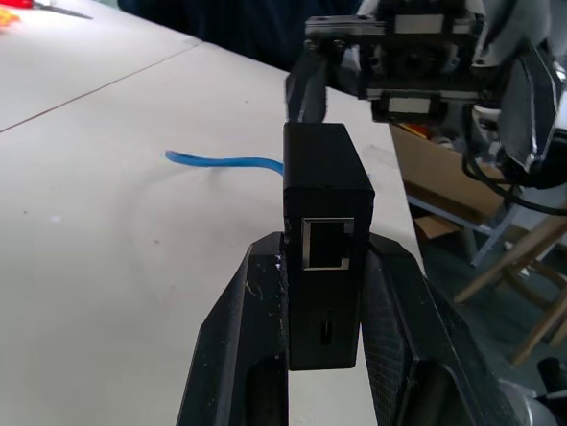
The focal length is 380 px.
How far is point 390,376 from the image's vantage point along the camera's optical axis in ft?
0.216

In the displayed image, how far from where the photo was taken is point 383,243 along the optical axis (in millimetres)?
85

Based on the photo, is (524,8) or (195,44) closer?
(524,8)

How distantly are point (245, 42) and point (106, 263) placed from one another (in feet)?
2.086

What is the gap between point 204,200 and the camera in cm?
30.7

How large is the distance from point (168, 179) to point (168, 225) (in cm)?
5.9

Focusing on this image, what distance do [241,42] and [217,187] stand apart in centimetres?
52.4

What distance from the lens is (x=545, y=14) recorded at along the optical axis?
0.649ft

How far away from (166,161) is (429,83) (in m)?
0.240

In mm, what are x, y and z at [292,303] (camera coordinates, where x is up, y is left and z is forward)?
(-22, -2, 91)

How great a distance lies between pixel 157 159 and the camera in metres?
0.332

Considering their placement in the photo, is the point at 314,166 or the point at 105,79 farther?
the point at 105,79

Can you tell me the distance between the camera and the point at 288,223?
8.5cm

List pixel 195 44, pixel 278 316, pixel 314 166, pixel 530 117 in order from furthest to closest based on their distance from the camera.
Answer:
pixel 195 44 > pixel 530 117 > pixel 314 166 > pixel 278 316

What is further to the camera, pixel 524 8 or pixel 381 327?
pixel 524 8

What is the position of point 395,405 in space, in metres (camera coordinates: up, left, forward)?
(-0.033, -0.019, 0.064)

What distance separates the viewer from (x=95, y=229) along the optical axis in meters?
0.243

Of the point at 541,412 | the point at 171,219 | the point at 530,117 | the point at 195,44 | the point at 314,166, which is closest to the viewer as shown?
the point at 314,166

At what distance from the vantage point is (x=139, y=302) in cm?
21.2

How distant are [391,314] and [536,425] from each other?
1.458 feet

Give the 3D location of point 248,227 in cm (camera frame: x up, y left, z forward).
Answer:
(-1.2, 2.7, 29.7)

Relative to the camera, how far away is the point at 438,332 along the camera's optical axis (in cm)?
6.2

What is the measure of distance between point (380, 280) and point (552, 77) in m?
0.142
